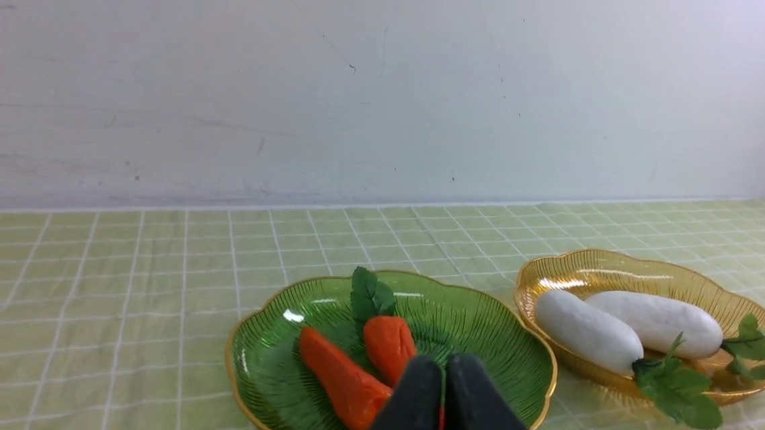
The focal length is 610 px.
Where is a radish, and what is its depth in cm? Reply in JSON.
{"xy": [583, 330], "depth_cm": 49.3}
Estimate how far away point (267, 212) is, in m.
0.760
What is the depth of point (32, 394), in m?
0.431
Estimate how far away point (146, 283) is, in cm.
57.5
